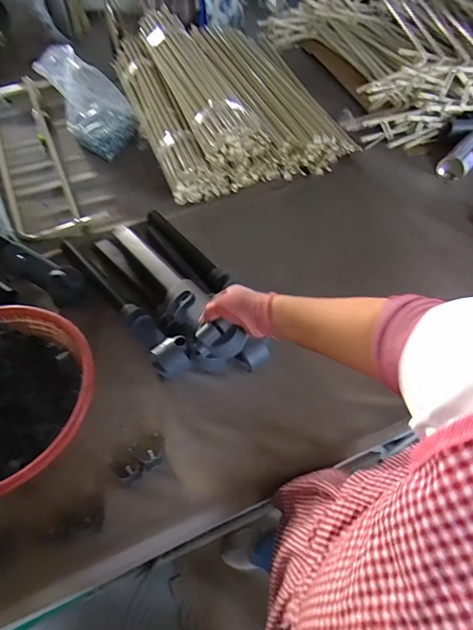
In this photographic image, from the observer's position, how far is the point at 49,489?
577 millimetres

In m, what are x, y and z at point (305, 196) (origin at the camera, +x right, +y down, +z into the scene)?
(0.174, -0.299, 0.970)

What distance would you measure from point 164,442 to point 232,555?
72.5 centimetres

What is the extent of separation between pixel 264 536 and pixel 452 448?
3.878 ft

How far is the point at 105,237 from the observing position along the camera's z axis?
88.5 centimetres

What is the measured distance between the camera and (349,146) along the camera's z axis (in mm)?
1013

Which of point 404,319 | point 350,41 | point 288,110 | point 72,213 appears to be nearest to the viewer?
point 404,319

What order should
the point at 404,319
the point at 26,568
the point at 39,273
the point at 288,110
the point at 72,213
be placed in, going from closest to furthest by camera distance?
the point at 404,319 < the point at 26,568 < the point at 39,273 < the point at 72,213 < the point at 288,110

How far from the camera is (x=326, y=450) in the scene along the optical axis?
24.67 inches

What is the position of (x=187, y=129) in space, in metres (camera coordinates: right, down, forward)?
(-0.118, -0.453, 0.942)

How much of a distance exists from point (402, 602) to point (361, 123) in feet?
3.802

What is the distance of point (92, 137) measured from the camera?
1.027m

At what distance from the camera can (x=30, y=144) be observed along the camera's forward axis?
1066 mm

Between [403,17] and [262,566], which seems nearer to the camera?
[262,566]

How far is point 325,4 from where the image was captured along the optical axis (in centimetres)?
138.4

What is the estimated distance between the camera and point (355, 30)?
4.571ft

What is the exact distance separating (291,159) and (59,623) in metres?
1.424

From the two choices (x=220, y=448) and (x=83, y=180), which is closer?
(x=220, y=448)

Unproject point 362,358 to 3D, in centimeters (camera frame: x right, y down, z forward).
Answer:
(14.7, 5.0, 45.1)

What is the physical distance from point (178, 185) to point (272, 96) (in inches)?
16.29

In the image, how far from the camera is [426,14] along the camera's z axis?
1.335 m

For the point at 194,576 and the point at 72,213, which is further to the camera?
the point at 194,576

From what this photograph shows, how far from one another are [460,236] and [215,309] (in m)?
0.641
